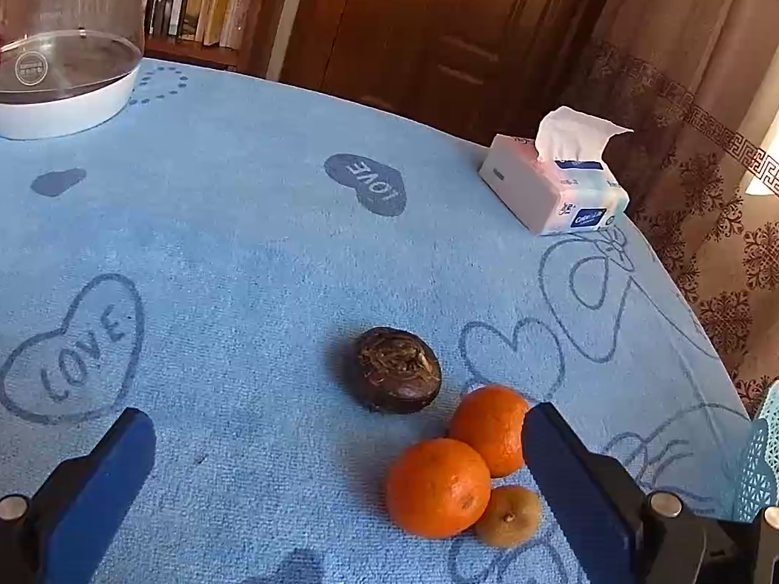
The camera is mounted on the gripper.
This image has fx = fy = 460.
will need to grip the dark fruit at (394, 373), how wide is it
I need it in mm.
42 mm
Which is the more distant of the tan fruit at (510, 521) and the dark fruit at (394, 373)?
the dark fruit
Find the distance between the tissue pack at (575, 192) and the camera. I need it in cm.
33.4 cm
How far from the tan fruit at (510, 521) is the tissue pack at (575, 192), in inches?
11.0 in
